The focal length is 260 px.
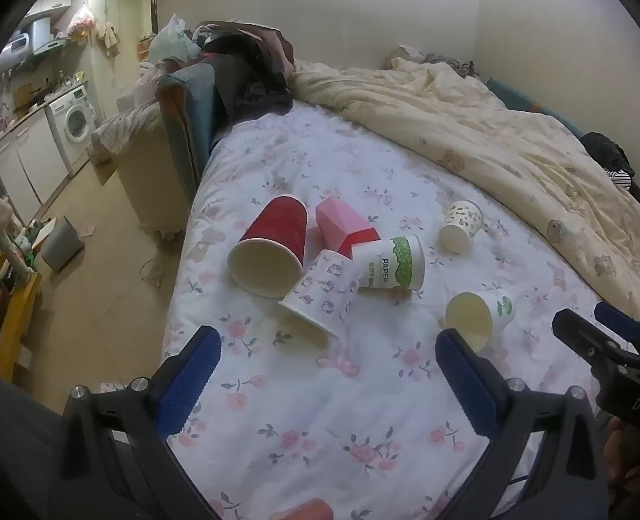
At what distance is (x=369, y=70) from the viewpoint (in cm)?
106.0

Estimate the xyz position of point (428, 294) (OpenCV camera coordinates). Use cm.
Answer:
(14.5, 4.7, 32.1)

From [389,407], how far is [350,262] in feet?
0.506

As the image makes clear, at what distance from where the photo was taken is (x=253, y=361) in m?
0.244

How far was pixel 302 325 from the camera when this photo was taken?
0.281 m

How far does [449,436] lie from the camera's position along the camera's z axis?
195 millimetres

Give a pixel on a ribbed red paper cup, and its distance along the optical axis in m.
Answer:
[273, 249], 0.257 m

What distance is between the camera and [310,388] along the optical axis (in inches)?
9.10

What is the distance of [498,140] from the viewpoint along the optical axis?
0.628 metres

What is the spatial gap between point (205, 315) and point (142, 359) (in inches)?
27.47

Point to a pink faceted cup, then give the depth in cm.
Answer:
(343, 226), 31.1 cm

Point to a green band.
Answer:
(405, 261)

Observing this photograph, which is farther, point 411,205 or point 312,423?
point 411,205

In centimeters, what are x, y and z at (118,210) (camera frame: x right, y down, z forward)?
(-115.1, -27.5, 111.5)

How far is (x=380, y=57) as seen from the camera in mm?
1181

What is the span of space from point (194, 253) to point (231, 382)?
0.603 feet

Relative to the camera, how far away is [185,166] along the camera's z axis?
47.4cm

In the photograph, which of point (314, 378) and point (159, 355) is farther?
point (159, 355)

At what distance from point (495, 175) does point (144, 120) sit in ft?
2.974

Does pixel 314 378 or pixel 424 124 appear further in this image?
pixel 424 124
